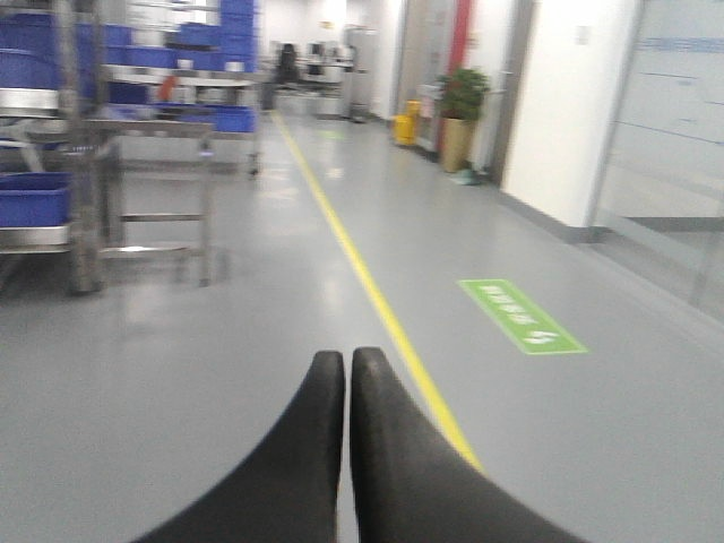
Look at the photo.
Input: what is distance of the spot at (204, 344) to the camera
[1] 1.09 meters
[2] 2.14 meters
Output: [2] 2.14 meters
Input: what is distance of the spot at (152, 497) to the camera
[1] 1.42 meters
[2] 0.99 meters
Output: [1] 1.42 meters
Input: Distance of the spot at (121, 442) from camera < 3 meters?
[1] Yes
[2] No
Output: [1] Yes
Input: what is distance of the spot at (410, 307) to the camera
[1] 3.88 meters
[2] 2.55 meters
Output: [2] 2.55 meters
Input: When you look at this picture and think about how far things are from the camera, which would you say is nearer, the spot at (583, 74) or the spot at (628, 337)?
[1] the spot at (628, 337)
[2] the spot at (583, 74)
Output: [1] the spot at (628, 337)
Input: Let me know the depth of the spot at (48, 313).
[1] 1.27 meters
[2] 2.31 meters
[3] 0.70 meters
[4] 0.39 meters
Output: [2] 2.31 meters
